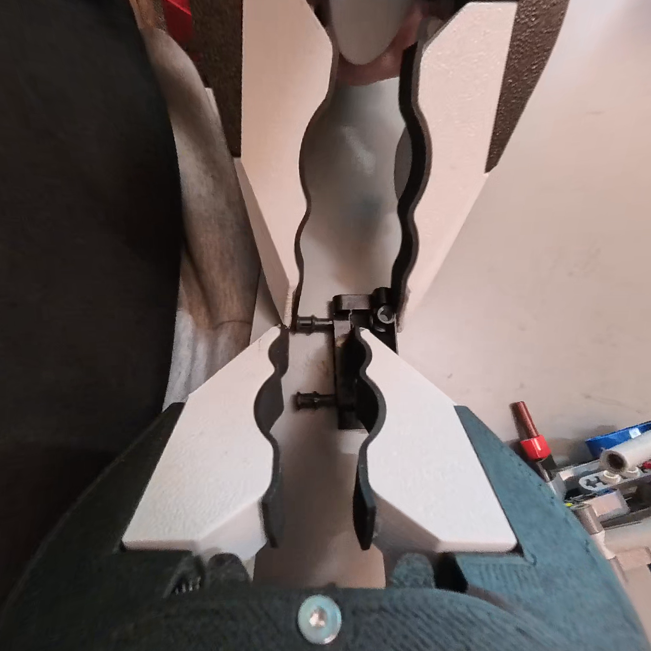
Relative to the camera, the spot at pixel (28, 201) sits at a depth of 12.2 centimeters.
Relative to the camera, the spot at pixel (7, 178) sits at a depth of 11.9 centimeters.
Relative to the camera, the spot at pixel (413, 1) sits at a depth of 12.6 centimeters.
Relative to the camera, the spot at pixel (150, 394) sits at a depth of 14.8 centimeters.
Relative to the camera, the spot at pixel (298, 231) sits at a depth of 13.1 centimeters.
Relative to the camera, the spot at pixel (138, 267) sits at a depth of 15.1 centimeters.
